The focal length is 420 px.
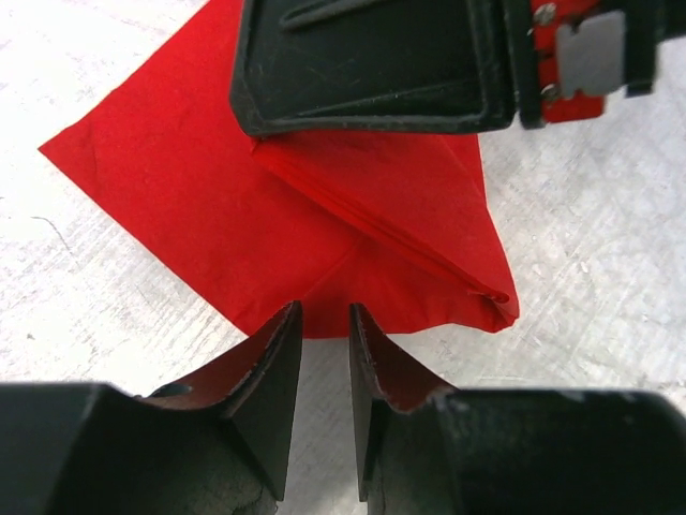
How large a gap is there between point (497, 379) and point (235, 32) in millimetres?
177

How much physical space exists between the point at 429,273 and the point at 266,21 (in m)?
0.10

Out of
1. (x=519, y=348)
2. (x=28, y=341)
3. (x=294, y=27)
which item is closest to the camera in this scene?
(x=294, y=27)

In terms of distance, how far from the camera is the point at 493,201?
179 millimetres

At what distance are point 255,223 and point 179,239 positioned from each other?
0.095 feet

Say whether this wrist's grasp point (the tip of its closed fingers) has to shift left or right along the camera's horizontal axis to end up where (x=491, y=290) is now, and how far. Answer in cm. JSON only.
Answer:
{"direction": "right", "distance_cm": 5.8}

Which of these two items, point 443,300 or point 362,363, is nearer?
point 362,363

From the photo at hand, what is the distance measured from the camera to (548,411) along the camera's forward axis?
3.2 cm

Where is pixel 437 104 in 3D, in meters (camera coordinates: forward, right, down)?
(0.076, 0.017, -0.028)

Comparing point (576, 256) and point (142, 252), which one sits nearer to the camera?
point (142, 252)

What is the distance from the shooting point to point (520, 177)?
7.18 inches

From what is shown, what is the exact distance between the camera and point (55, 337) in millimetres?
147

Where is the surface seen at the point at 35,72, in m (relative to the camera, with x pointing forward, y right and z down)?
(0.161, -0.117, -0.073)

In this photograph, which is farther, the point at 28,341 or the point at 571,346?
the point at 571,346

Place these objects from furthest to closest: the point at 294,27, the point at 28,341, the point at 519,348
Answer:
the point at 519,348 → the point at 28,341 → the point at 294,27

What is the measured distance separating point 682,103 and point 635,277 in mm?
92

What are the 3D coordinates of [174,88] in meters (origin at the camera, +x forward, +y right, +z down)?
(0.166, -0.066, -0.069)

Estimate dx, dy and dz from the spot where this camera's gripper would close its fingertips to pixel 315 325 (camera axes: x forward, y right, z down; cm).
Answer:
(0.9, -0.4, 0.7)

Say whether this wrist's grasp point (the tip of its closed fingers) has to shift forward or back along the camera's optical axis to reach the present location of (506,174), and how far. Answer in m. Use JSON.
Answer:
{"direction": "forward", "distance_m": 0.032}

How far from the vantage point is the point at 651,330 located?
18.0cm

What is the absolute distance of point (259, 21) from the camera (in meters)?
0.09

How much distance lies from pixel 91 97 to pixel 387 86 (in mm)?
133

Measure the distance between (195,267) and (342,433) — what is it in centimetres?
8.2

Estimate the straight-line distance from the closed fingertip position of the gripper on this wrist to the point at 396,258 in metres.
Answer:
0.04

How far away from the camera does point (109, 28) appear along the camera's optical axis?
0.17m

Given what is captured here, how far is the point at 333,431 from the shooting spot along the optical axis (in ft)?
0.51

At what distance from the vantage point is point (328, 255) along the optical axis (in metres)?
0.16
